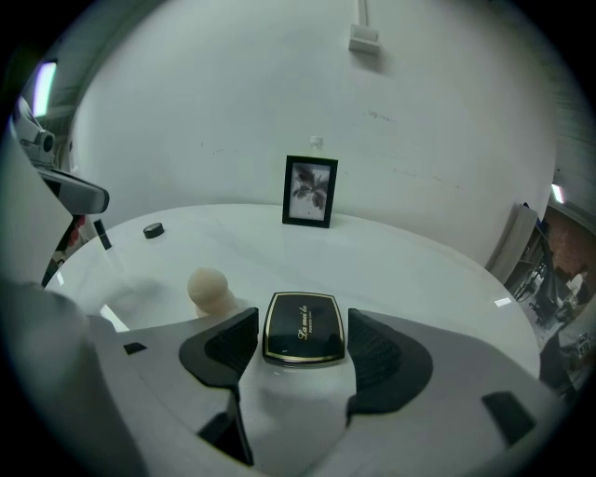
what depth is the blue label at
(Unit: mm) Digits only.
not in this picture
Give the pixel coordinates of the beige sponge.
x=208, y=288
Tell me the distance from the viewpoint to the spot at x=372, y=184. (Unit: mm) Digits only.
409
